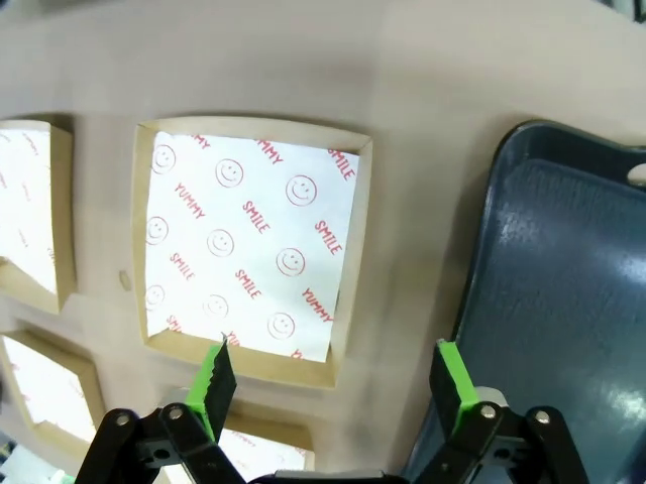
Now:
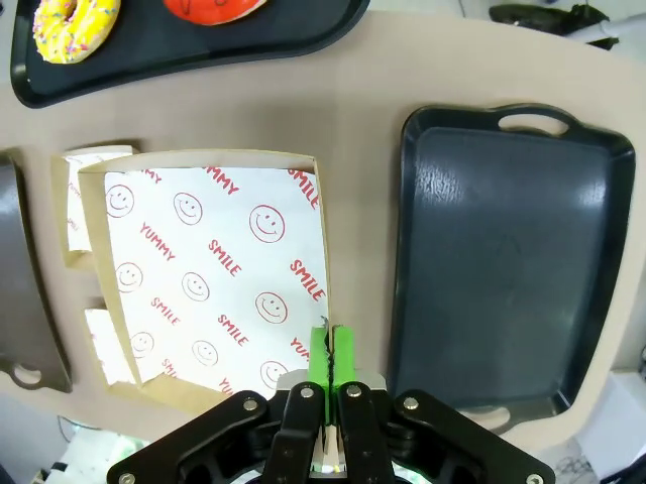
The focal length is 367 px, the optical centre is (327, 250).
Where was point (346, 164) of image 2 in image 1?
[385, 199]
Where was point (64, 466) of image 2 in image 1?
[1, 477]
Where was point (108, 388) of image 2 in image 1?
[36, 426]
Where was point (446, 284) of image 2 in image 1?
hidden
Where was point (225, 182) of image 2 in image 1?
moved
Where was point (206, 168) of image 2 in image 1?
moved
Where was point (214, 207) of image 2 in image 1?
moved
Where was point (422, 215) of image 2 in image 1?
[493, 300]
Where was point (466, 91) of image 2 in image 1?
[590, 110]
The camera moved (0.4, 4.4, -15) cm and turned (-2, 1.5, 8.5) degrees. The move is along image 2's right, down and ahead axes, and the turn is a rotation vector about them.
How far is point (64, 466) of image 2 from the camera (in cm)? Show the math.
In image 1: (1, 477)
Lens distortion: too large to triangulate
Depth by eye ≈ 53.8 cm
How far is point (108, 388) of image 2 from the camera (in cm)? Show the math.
In image 1: (36, 426)
Lens distortion: too large to triangulate
Depth by eye ≈ 44.9 cm
